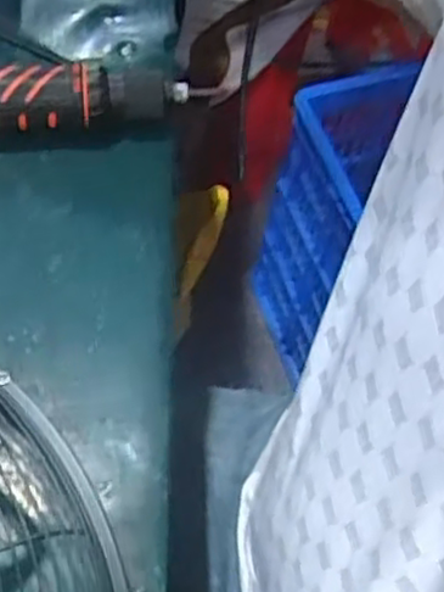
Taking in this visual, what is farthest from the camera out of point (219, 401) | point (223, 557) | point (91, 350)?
point (219, 401)

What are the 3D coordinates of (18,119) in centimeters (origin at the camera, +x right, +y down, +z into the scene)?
(-13.1, -11.3, 54.7)

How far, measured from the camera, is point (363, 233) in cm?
41.6

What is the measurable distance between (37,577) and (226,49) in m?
0.85

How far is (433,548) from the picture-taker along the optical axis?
0.32 m

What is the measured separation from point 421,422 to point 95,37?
0.42m

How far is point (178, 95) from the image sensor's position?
1.860 feet

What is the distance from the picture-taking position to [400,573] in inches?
13.49

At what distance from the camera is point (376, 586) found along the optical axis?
36.0 centimetres

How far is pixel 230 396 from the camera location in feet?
2.33

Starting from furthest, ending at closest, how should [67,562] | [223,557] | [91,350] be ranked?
[223,557]
[91,350]
[67,562]

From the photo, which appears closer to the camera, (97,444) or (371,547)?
(371,547)

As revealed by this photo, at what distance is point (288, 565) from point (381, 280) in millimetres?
163

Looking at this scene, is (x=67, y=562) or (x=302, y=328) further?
(x=302, y=328)

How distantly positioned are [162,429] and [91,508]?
2.39 inches

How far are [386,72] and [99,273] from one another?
2.447ft

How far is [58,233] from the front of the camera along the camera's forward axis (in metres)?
0.53

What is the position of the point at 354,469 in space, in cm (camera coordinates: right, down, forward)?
(5.9, 7.8, 38.3)

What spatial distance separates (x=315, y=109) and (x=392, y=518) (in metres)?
0.83

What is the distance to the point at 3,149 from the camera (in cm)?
56.2

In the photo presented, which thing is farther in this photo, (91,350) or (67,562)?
(91,350)

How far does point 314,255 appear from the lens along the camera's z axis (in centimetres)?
120.3

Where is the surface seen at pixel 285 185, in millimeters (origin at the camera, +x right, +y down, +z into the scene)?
(90, -157, 1249)
